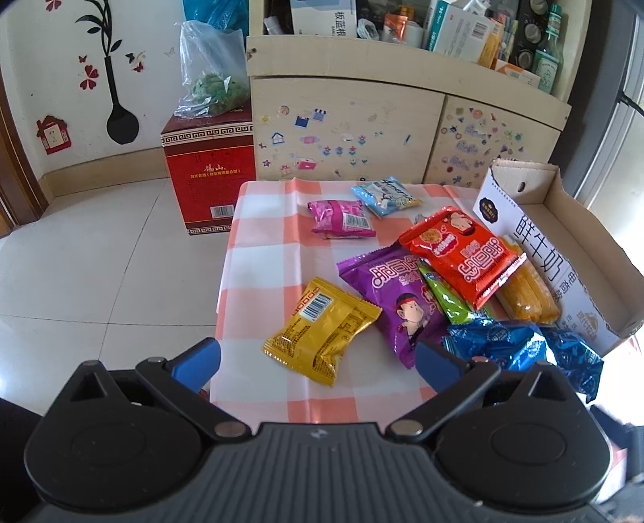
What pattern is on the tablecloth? Pink and white checks
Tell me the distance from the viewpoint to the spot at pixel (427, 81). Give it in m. 0.326
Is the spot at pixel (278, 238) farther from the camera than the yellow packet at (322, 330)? yes
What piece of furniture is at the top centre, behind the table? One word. Cabinet
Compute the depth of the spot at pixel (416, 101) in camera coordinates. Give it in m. 0.349
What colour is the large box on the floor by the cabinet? The box on the floor is red.
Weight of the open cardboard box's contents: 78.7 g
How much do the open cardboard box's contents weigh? The contents of the open cardboard box weigh 78.7 g.
